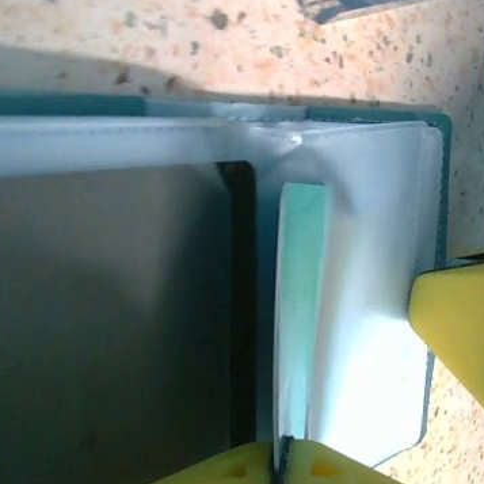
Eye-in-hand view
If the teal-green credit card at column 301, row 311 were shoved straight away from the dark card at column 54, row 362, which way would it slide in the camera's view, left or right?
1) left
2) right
2
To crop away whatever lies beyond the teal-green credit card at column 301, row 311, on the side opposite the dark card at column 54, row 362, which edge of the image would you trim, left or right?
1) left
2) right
2
